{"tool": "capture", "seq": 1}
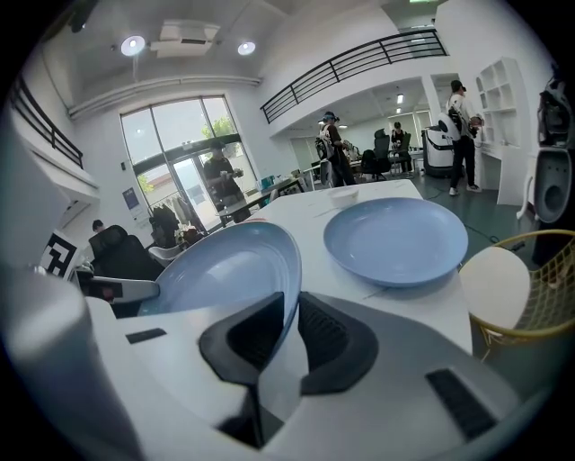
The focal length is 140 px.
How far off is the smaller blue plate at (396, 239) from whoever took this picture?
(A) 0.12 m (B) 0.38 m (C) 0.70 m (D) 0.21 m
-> (D)
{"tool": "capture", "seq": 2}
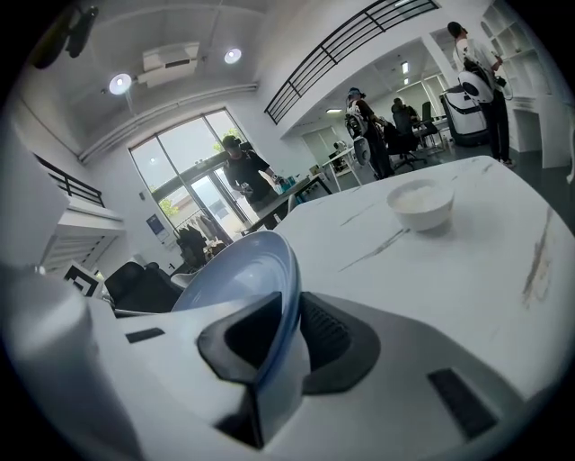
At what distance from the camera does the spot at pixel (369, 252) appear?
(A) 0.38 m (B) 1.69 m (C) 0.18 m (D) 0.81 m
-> (C)
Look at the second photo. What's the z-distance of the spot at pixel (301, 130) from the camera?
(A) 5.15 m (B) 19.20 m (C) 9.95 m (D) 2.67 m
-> (A)
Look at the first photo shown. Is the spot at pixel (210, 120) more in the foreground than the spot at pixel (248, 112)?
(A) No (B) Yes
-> (B)
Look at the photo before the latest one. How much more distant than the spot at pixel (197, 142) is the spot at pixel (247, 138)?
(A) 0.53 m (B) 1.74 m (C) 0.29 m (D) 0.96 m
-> (D)
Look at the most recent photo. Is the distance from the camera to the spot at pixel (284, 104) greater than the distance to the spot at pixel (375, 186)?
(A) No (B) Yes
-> (B)
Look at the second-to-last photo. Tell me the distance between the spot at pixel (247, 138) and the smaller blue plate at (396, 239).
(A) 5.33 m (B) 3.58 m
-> (A)
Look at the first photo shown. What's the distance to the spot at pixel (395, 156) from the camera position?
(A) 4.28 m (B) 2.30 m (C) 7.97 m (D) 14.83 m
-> (B)
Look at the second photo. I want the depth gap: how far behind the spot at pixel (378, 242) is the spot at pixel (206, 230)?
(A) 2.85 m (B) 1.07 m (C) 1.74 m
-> (A)
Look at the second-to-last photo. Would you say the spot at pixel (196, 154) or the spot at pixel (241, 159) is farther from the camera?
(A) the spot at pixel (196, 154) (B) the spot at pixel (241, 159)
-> (B)
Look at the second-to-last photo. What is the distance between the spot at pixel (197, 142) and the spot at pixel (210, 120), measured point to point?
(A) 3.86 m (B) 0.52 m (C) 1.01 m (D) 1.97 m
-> (C)
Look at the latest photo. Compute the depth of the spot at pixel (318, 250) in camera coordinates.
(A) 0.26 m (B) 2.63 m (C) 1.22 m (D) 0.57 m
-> (A)
